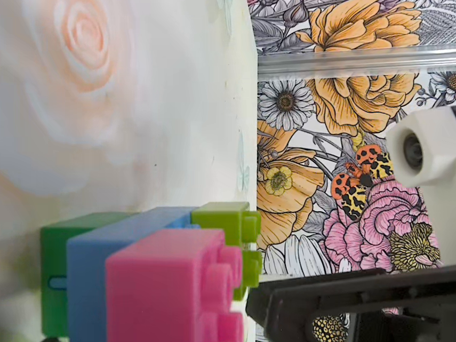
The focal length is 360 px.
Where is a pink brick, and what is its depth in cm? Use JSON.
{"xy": [173, 276], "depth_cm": 7.9}
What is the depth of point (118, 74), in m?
0.138
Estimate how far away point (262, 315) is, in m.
0.149
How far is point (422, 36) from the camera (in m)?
0.718
